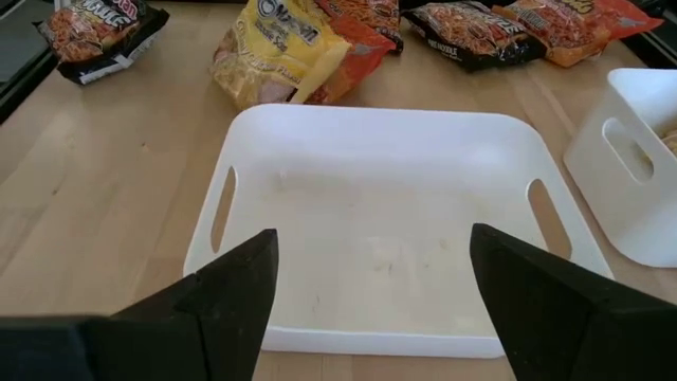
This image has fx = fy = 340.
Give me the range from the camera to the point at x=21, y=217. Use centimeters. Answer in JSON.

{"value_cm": 25.1}

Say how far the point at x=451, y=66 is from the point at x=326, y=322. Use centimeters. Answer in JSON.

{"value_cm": 33.4}

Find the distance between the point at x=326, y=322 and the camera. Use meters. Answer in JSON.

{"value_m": 0.210}

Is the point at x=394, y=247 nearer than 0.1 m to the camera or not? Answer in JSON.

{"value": false}

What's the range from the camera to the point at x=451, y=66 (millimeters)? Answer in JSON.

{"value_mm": 410}

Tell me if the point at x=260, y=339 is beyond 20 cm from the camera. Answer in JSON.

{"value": false}

